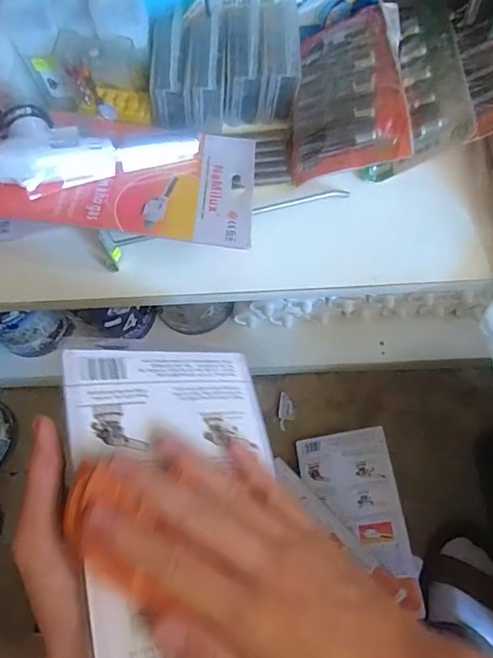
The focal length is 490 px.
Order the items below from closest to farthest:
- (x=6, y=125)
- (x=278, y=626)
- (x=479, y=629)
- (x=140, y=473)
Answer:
1. (x=278, y=626)
2. (x=140, y=473)
3. (x=6, y=125)
4. (x=479, y=629)

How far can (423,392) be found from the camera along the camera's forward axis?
0.705m

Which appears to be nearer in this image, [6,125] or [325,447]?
[6,125]

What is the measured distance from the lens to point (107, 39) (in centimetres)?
37.4

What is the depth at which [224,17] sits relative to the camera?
40.1 centimetres

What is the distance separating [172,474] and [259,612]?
7.4cm

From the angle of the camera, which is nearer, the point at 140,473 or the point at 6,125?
the point at 140,473

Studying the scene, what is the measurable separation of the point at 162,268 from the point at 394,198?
0.662 feet

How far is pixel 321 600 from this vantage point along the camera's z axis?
223 millimetres

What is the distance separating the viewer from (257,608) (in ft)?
0.696

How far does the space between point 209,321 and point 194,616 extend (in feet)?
1.591

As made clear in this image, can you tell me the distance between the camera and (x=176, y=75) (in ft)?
1.259

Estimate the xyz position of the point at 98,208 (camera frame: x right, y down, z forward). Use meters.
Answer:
(-0.108, -0.088, 0.359)

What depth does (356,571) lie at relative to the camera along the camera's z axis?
245mm

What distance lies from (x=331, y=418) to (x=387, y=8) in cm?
50.1

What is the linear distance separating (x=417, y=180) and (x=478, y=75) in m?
0.089

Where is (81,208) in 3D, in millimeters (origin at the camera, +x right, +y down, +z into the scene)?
(-120, -87, 355)

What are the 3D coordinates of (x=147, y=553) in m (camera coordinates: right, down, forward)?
(-0.044, 0.100, 0.215)

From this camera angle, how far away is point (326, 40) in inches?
15.66

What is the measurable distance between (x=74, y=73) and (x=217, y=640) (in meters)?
0.400

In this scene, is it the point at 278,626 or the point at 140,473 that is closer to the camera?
the point at 278,626

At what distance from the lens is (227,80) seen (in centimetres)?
39.3

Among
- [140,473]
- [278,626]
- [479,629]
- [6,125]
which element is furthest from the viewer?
[479,629]
